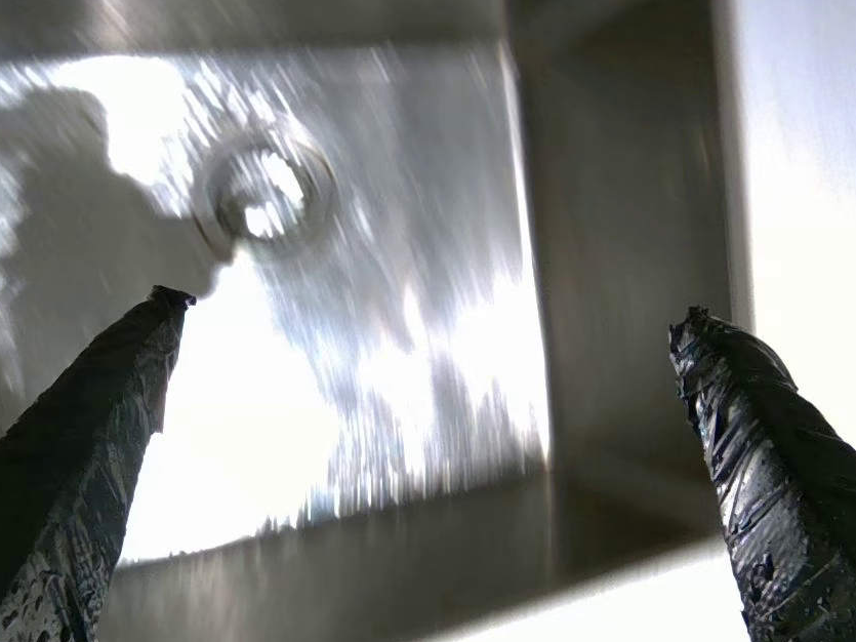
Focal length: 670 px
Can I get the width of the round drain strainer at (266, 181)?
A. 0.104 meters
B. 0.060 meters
A.
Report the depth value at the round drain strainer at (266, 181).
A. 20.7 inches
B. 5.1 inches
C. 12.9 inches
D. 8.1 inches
A.
